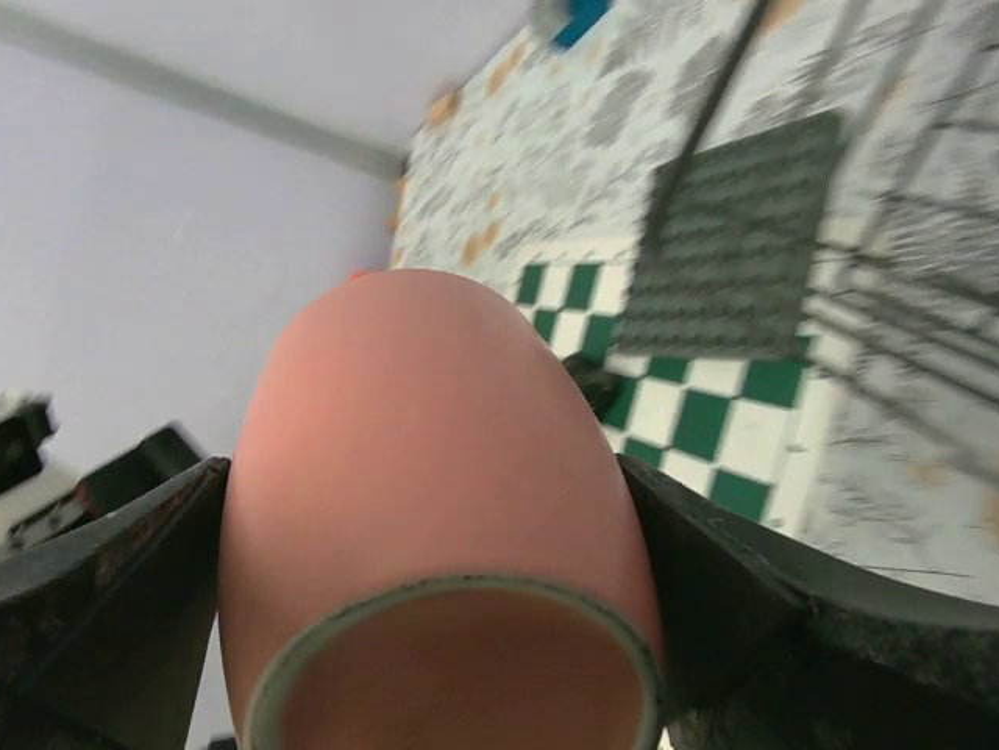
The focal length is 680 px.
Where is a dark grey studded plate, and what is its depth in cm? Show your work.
Location: (715, 296)
Edges: (700, 355), (752, 136)
Span in the image = sqrt((752 - 700)**2 + (355 - 136)**2) = 225 px
True span ~ 12.6 cm
Distance from the camera = focal length * true span / span in the image = 680 * 12.6 / 225 = 38.1 cm
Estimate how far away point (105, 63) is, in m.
0.869
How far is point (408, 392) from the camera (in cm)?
10.3
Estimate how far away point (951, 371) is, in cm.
26.4
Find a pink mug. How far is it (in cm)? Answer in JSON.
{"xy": [440, 608], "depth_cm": 8.5}
